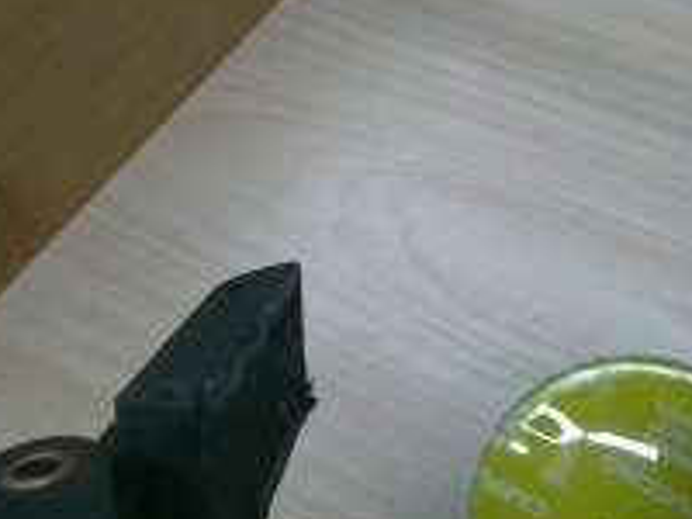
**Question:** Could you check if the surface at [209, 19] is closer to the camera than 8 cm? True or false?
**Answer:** False.

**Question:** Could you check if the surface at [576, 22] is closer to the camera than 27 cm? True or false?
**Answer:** True.

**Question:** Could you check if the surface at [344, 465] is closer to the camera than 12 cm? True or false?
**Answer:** False.

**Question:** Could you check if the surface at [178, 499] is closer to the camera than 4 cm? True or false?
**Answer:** False.

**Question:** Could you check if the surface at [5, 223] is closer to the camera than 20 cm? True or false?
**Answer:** True.

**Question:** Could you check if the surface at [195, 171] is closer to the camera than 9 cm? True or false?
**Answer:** False.

